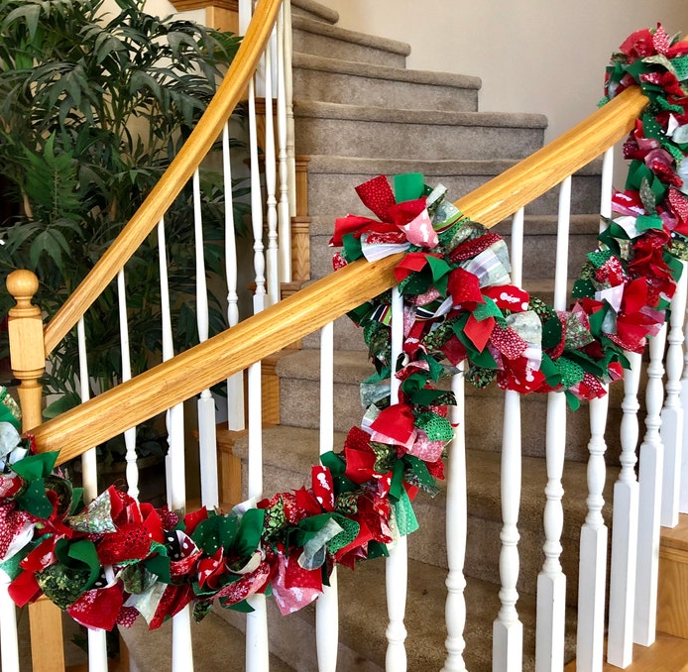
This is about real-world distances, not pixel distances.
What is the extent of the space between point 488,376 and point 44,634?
4.64 ft

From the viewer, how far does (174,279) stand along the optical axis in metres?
2.64

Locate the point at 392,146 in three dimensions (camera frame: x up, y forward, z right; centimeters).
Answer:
(72, 291, 18)

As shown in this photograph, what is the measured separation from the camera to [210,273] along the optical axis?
315 centimetres

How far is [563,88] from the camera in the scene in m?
3.26

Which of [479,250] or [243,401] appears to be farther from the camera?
[243,401]

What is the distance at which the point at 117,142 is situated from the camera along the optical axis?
8.39 ft

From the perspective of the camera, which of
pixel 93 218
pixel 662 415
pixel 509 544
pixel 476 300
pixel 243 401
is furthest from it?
pixel 93 218

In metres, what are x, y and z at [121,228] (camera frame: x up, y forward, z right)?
(0.35, 2.52, -0.73)

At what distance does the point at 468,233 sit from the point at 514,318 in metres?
0.14

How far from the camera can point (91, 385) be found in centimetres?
285

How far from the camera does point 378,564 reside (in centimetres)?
185

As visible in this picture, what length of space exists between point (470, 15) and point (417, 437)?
3.04 m

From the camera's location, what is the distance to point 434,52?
146 inches

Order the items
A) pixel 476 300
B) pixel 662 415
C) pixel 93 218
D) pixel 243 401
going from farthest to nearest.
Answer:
pixel 93 218 > pixel 243 401 > pixel 662 415 > pixel 476 300

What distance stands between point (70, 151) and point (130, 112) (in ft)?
1.56

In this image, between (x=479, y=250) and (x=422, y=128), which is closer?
(x=479, y=250)

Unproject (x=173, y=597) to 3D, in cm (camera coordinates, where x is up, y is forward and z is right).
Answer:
(-34, 100, -22)

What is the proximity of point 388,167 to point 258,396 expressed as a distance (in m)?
1.69

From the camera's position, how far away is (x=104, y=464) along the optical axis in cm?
262

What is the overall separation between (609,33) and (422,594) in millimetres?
2442

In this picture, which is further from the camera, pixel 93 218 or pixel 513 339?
pixel 93 218

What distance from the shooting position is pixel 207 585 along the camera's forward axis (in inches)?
39.2
